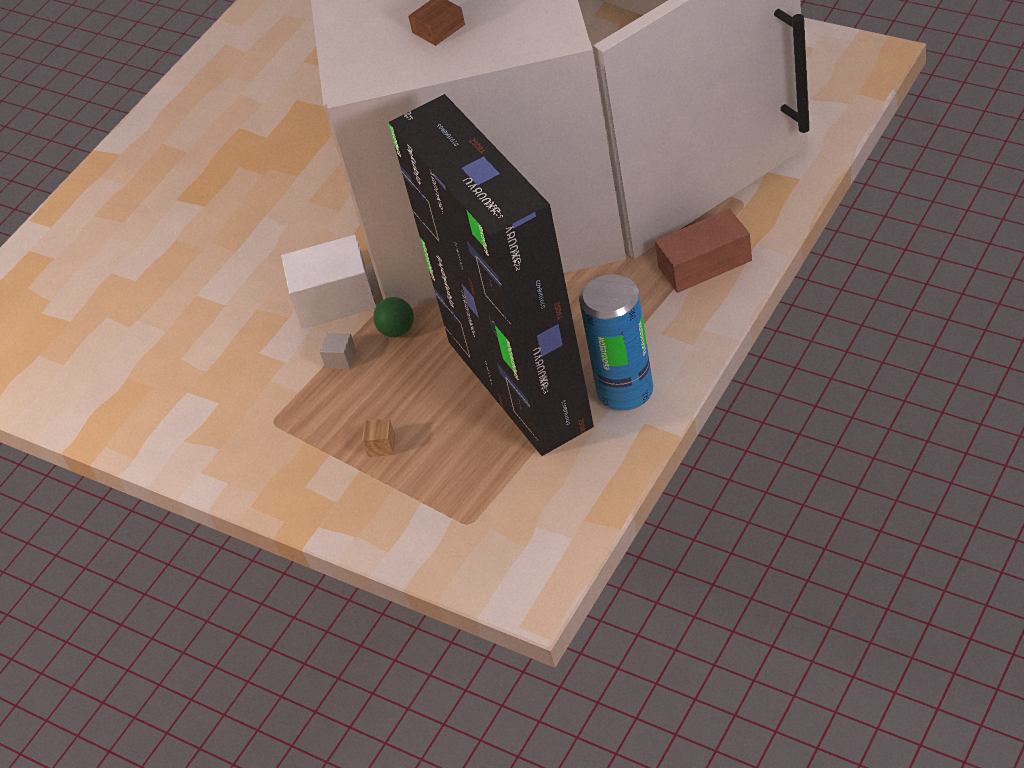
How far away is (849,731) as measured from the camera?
2178mm

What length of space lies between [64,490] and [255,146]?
814mm

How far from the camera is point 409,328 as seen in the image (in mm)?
1787

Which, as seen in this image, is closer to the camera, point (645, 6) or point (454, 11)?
point (454, 11)

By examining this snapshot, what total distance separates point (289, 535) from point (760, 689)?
0.801 meters

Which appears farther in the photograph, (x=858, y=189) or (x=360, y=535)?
(x=858, y=189)

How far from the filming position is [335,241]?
1.829 metres

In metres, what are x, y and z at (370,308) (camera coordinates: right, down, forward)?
(-0.142, -0.076, 1.831)

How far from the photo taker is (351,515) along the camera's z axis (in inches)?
65.48

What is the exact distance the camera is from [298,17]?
2.171 meters

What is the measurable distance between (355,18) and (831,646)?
3.339 ft

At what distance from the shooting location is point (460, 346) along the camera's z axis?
5.730 feet

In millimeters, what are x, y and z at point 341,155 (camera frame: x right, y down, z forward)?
(-156, -210, 1679)

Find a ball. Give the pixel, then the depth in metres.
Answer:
(393,317), 1.771 metres

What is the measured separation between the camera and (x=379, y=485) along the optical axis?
5.515ft

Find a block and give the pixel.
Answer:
[436,20]

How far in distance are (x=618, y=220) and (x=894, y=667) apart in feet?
2.502

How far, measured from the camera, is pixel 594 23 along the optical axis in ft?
6.803

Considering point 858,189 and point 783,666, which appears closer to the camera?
point 783,666
